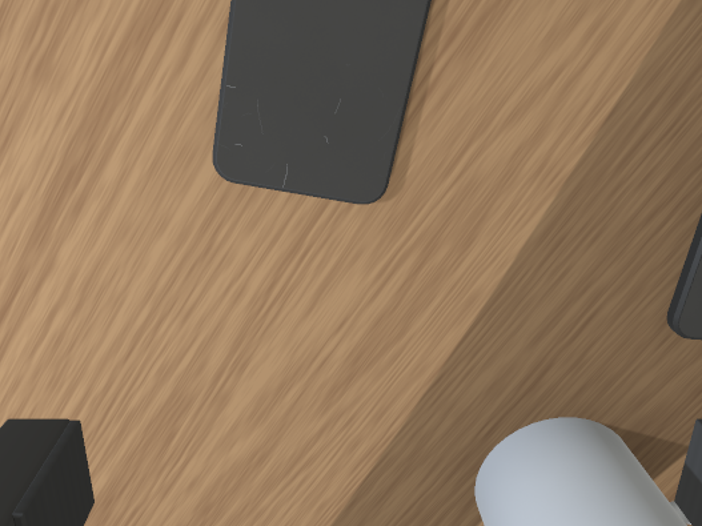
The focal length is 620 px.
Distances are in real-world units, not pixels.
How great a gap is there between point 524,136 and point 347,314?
10.7cm

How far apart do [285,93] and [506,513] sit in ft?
0.68

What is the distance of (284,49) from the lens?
225 mm

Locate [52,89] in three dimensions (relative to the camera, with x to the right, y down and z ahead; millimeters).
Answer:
(-114, -66, 231)

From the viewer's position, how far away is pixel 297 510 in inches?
12.55

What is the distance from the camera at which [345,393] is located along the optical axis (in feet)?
0.96

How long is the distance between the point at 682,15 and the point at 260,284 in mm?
198

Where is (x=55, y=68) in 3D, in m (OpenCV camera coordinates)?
(-0.112, -0.073, 0.228)

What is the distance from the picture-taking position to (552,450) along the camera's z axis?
11.40 inches

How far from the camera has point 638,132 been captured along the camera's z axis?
0.26m

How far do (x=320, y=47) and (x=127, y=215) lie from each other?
4.09 inches

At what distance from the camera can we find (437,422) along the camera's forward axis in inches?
11.98

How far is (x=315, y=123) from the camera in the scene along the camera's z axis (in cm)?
23.6

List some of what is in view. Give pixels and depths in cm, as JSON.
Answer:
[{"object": "mug", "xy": [584, 513], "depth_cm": 25.5}, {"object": "phone", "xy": [321, 67], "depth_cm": 22.8}]

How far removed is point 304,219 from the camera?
25.9cm
